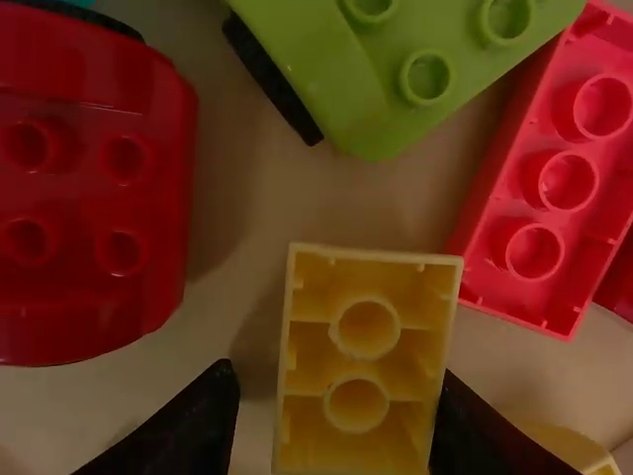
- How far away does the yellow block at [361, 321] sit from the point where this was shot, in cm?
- 8.1 centimeters
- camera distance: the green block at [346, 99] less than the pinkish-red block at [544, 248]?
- yes
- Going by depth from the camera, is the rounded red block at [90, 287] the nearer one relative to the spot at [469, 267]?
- yes
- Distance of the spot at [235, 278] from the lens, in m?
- 0.094 meters
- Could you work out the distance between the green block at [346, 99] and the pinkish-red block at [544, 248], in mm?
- 58 millimeters
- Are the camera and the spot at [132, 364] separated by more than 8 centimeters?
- yes
